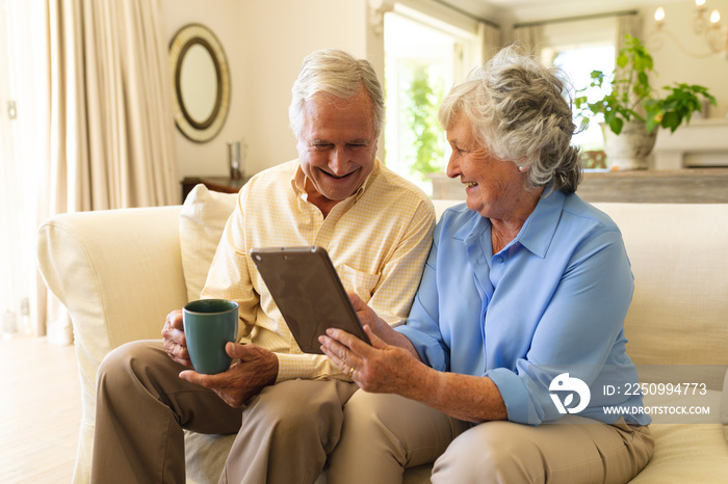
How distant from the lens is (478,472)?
101 centimetres

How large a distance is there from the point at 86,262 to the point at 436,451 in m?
0.98

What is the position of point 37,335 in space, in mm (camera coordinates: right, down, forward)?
(-1924, 555, 3732)

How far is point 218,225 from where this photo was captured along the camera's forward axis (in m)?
1.79

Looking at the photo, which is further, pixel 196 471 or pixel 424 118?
pixel 424 118

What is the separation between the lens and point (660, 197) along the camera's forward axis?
10.6 feet

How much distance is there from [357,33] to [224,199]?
3.28m

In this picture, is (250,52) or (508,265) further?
(250,52)

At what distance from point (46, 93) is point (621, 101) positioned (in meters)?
3.14

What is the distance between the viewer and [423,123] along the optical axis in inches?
307

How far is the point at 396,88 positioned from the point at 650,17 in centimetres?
289

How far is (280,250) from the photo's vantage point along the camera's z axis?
3.30 feet

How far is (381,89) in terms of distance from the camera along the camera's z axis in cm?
149

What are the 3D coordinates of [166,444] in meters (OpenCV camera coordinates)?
(-0.41, 0.42, 1.32)

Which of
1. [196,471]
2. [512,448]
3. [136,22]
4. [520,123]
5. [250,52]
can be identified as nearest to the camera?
[512,448]

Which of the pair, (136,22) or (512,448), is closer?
(512,448)

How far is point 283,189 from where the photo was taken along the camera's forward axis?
1604mm

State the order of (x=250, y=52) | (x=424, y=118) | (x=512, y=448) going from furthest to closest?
(x=424, y=118)
(x=250, y=52)
(x=512, y=448)

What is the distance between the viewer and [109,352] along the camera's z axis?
1503 millimetres

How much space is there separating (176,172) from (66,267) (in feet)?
8.98

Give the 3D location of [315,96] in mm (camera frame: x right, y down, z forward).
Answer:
(-108, -327, 1414)

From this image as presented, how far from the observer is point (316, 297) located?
1.06 metres

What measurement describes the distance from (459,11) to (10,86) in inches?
177
